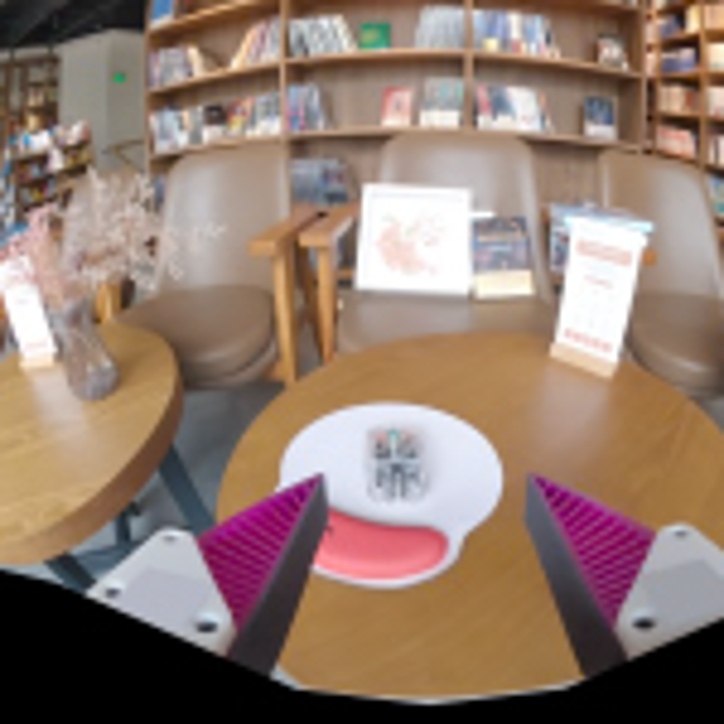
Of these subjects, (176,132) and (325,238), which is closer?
(325,238)

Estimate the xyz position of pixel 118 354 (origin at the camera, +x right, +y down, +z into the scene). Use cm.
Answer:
(-45.4, -0.2, 68.4)

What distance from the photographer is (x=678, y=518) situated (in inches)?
12.65

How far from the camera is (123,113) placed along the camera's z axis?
507.8 cm

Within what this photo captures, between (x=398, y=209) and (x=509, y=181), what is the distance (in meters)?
0.331

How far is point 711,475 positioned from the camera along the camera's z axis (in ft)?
1.158

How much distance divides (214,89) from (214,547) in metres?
2.616

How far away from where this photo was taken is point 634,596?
69 millimetres

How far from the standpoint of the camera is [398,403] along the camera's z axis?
0.544m

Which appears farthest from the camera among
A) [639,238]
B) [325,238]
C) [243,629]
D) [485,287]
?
[485,287]

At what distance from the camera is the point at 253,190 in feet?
3.889

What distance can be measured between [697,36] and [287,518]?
3726mm

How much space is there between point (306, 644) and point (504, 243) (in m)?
1.011

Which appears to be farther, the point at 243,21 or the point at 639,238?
the point at 243,21

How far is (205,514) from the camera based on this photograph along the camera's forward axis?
834mm

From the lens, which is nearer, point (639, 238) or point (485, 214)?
point (639, 238)

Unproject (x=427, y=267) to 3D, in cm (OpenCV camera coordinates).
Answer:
(16.6, -24.4, 106.9)

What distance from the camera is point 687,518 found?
0.317 m

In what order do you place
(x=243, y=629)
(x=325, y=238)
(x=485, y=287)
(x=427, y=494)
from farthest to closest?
(x=485, y=287)
(x=325, y=238)
(x=427, y=494)
(x=243, y=629)

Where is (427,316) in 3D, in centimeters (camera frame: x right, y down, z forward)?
(14.7, -10.4, 95.4)

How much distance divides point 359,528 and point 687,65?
376.3 cm

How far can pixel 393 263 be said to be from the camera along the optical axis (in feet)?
3.545

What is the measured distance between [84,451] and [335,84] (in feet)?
7.155
